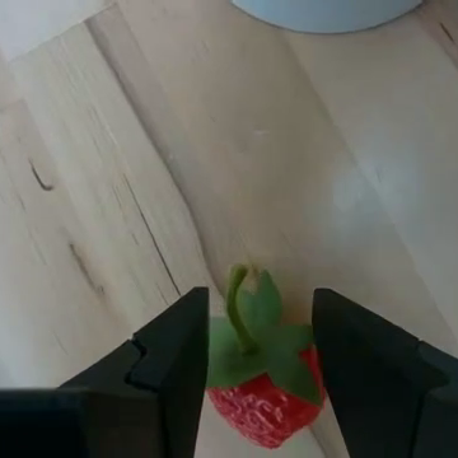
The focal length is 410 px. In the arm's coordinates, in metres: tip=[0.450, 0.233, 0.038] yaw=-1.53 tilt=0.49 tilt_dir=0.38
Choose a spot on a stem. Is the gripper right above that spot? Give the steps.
Stem: pixel (248, 342)
Spot straight below the gripper: (267, 302)
Offset right in the image ≈ -0.004 m
Offset up in the image ≈ -0.011 m
Image right, in the arm's axes = (cos(yaw), sin(yaw)) = (cos(-1.53), sin(-1.53)) = (0.041, -0.999)
Image up, in the arm's axes = (-sin(yaw), cos(yaw)) = (0.999, 0.041)
Move = offset right × image right + offset up × image up = -0.004 × (0.041, -0.999) + (-0.011) × (0.999, 0.041) = (-0.011, 0.004) m
Goal = tip + move = (0.450, 0.233) + (-0.011, 0.004) = (0.439, 0.237) m
Distance to move = √((-0.011)² + 0.004²) = 0.012 m
Lined up (within 0.02 m)? 0.012 < 0.02, so yes
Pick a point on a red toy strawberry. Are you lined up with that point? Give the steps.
Red toy strawberry: pixel (265, 381)
Spot straight below the gripper: (267, 302)
Offset right in the image ≈ 0.000 m
Offset up in the image ≈ -0.020 m
Image right, in the arm's axes = (cos(yaw), sin(yaw)) = (cos(-1.53), sin(-1.53)) = (0.041, -0.999)
Image up, in the arm's axes = (-sin(yaw), cos(yaw)) = (0.999, 0.041)
Move = offset right × image right + offset up × image up = 0.000 × (0.041, -0.999) + (-0.020) × (0.999, 0.041) = (-0.020, -0.001) m
Goal = tip + move = (0.450, 0.233) + (-0.020, -0.001) = (0.430, 0.232) m
Distance to move = √((-0.020)² + (-0.001)²) = 0.02002 m
Lined up (within 0.02 m)? 0.02002 ≥ 0.02, so no
